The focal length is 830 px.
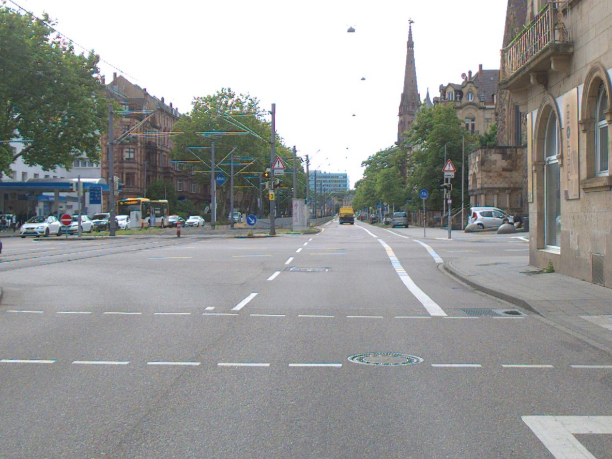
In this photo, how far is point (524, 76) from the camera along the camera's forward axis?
66.3 ft

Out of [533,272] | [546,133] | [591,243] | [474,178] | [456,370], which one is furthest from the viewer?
[474,178]

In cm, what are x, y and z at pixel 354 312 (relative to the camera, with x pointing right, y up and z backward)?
(74, -120, -1266)

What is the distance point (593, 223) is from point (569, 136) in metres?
2.34

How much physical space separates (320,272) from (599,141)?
8.21 m

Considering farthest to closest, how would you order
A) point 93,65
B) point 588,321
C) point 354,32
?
point 93,65 → point 354,32 → point 588,321

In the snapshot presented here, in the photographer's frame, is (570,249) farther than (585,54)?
Yes

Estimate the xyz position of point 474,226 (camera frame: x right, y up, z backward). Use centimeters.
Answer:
(1257, 18, -6168)

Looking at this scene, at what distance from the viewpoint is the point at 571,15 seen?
17.2 m

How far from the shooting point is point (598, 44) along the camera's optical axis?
15.5m

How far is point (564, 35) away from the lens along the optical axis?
56.5 feet

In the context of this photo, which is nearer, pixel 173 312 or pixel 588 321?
pixel 588 321

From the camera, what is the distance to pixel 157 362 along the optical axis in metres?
8.28

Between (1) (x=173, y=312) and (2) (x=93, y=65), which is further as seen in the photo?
(2) (x=93, y=65)

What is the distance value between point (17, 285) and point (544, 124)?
41.4ft

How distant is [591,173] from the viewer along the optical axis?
16.4 meters

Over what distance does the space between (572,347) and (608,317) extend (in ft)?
9.47

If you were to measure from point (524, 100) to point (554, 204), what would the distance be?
3.01m

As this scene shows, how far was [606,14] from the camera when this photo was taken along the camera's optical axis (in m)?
15.1

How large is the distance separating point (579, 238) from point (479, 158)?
55499 millimetres

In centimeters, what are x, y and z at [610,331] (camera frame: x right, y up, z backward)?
(385, -123, -1038)

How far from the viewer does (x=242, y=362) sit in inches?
329

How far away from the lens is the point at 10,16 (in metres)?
74.6
